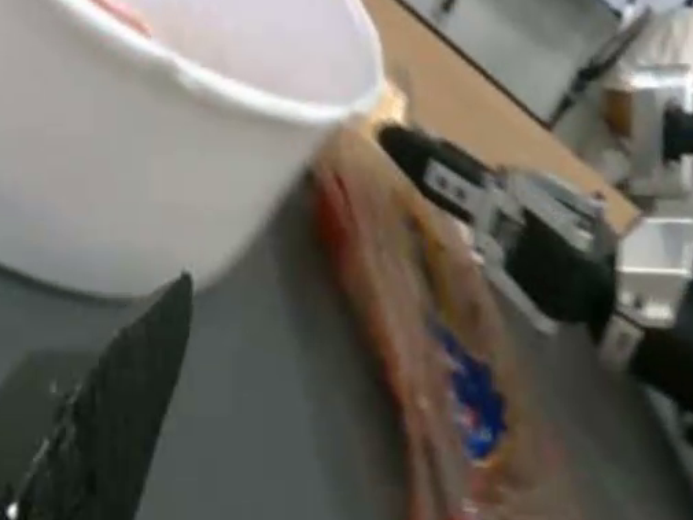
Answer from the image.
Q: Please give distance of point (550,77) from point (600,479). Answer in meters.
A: The distance is about 3.344m.
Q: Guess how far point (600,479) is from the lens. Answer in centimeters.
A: It's 40.8cm away.
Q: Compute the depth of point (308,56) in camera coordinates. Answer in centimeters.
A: Looks like 32.2cm.
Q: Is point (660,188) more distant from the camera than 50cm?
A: No.
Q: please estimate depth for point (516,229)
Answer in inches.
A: It's roughly 11.5in from the lens.
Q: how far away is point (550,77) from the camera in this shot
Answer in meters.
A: It's roughly 3.513m from the lens.
